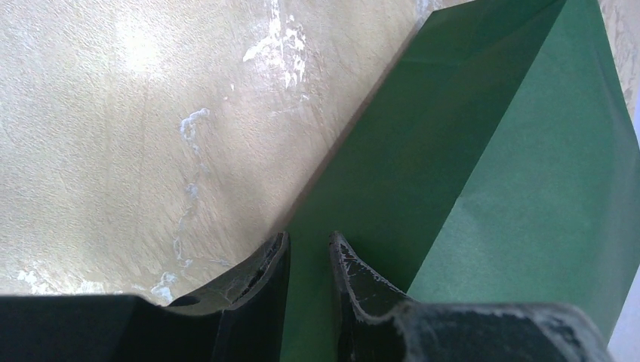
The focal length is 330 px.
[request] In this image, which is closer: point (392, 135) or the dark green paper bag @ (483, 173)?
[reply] The dark green paper bag @ (483, 173).
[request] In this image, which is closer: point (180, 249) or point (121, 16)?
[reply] Point (121, 16).
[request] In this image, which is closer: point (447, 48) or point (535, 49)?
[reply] Point (535, 49).
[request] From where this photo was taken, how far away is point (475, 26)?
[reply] 6.8 inches.
